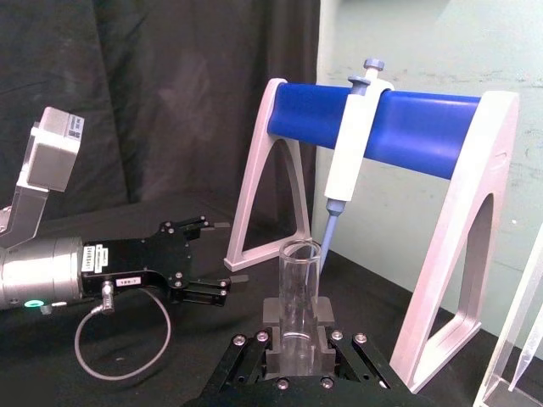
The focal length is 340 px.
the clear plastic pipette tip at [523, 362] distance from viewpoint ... 28 cm
